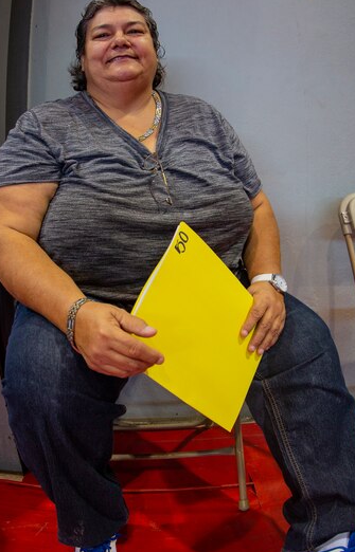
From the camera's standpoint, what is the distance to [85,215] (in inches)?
37.9

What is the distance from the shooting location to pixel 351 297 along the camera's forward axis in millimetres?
1720

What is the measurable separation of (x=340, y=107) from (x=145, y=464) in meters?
1.59

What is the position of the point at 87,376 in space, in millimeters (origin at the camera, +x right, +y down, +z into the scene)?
(-197, 223, 870)

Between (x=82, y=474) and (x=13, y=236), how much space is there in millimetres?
561

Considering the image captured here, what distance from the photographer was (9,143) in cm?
102

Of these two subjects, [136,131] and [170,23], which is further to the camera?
[170,23]

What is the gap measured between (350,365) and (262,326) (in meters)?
1.03

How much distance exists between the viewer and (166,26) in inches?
59.7

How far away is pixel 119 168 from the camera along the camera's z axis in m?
1.01

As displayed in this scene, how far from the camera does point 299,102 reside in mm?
1589

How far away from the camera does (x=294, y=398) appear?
0.92 m

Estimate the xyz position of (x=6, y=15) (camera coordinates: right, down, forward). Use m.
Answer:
(-0.57, -0.87, 1.37)

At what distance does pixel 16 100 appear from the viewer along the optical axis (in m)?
1.47

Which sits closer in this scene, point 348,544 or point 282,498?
point 348,544

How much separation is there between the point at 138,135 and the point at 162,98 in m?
0.19

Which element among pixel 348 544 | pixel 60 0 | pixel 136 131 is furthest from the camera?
pixel 60 0

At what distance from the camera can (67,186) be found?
100cm

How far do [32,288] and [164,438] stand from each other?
0.96 m

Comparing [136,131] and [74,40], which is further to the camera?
[74,40]

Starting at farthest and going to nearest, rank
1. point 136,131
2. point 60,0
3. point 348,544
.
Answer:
point 60,0 > point 136,131 > point 348,544

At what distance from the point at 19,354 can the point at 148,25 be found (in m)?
1.01

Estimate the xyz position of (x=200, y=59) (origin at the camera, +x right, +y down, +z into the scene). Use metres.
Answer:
(0.09, -0.82, 1.53)
